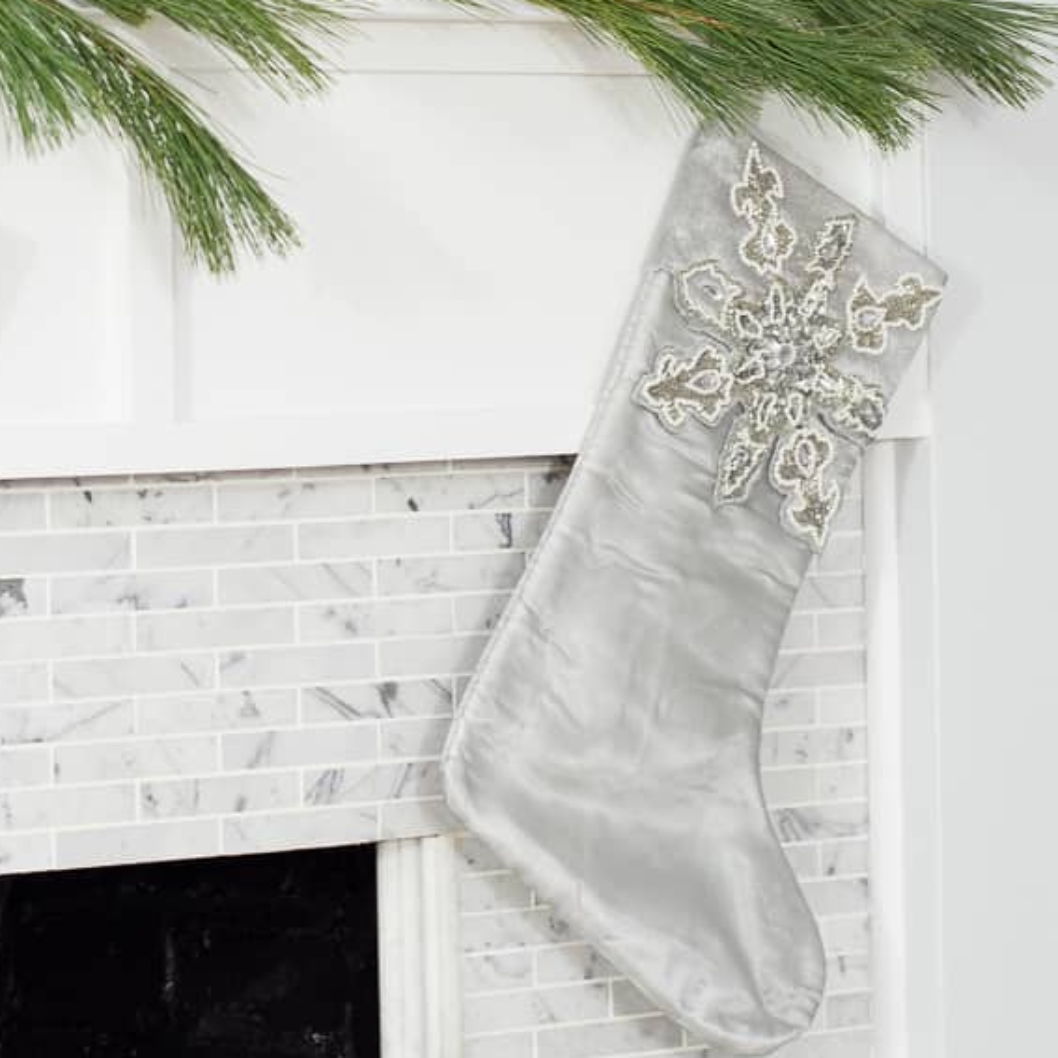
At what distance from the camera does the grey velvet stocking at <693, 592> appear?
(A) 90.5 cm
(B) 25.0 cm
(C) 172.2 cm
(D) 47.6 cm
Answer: (C) 172.2 cm
